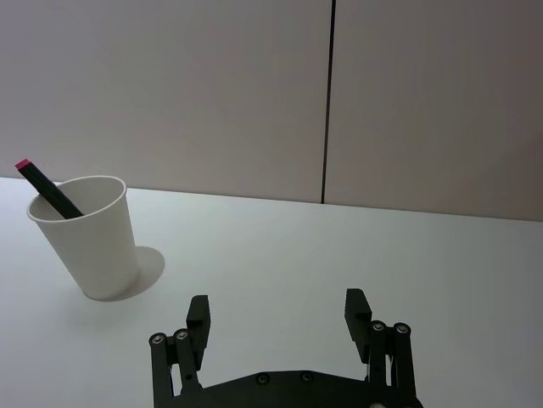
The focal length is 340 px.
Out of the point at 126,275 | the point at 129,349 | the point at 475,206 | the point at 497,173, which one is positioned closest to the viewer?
the point at 129,349

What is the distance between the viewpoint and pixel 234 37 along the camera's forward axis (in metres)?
0.408

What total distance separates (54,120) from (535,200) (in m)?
0.711

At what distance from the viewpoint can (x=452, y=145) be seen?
427 mm

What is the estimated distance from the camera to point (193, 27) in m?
0.411

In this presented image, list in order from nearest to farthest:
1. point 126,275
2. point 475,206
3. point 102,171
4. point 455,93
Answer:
point 126,275, point 455,93, point 475,206, point 102,171

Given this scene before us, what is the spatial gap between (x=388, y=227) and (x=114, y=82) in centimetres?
43.3

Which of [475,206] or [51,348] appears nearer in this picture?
[51,348]

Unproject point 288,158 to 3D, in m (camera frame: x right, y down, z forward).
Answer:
(0.026, -0.067, 0.486)

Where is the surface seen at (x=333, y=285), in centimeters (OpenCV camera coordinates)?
(7.2, 9.1, 37.6)

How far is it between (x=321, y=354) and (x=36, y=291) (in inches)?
12.71

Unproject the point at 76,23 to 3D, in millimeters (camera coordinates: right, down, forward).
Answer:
(-253, -237, 434)

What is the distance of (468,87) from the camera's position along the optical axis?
386 mm

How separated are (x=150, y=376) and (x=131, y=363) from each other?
0.025m

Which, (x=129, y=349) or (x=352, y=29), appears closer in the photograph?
(x=129, y=349)

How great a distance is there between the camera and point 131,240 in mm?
365

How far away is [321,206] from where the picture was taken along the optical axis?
50.4cm

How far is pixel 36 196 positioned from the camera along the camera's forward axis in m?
0.330

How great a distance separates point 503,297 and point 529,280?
0.161 feet

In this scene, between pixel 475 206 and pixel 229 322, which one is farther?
pixel 475 206

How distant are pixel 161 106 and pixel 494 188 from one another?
0.474 meters

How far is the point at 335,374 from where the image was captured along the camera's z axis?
288 mm

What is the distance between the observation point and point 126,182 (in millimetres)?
562
